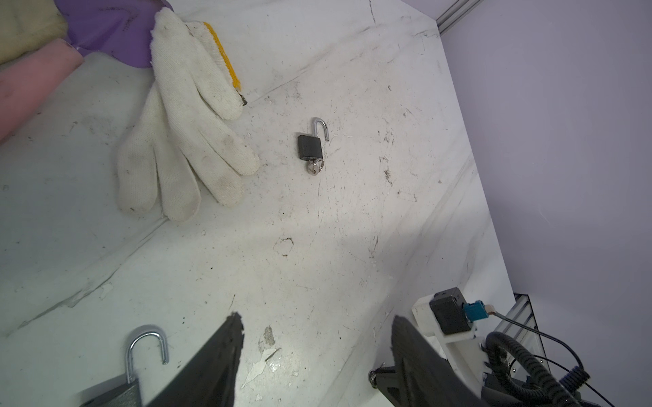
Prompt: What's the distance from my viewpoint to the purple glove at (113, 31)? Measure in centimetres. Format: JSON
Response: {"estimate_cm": 18.8}

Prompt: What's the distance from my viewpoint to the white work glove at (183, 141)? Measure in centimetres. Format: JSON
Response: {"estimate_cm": 20.5}

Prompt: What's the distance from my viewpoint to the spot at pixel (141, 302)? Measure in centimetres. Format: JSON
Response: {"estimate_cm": 18.4}

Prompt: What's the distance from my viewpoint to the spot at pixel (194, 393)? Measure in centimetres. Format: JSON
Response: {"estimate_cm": 6.0}

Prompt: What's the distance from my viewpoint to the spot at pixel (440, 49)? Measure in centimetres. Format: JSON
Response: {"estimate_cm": 59.6}

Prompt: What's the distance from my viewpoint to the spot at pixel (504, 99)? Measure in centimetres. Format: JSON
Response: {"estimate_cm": 56.1}

